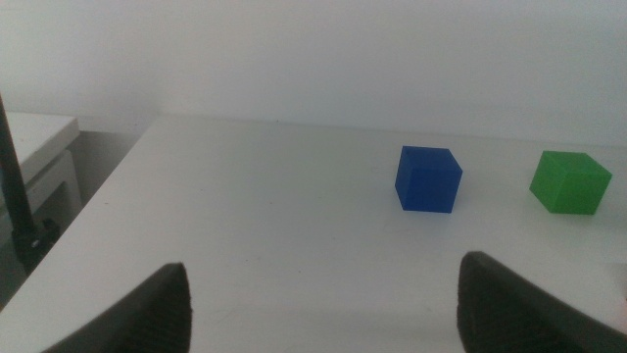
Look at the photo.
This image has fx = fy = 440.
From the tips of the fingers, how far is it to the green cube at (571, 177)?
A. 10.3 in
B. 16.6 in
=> B
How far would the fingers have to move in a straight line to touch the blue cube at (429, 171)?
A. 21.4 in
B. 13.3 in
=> B
